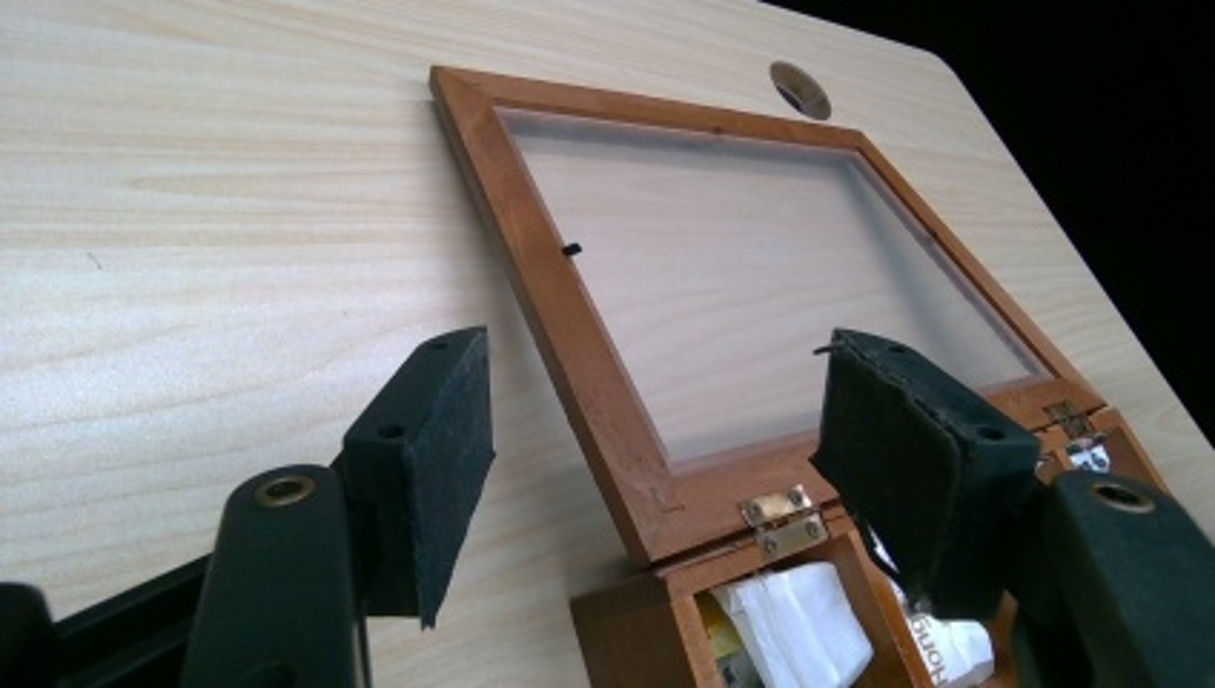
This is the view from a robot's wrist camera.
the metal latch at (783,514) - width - 1.6 centimetres.
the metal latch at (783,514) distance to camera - 16.3 centimetres.
